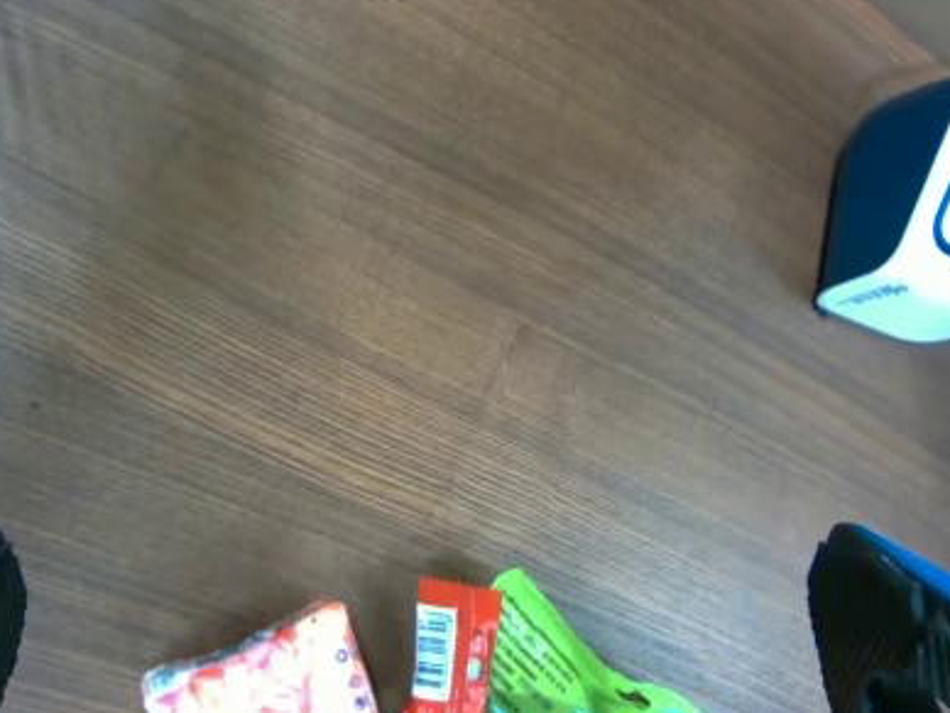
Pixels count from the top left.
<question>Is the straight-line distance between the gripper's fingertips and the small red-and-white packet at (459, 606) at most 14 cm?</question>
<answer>No.</answer>
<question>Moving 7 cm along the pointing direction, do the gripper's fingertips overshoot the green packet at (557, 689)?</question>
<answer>No.</answer>
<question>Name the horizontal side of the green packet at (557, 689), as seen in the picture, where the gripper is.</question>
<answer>Left.</answer>
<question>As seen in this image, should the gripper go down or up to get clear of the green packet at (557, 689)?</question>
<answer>Up.</answer>
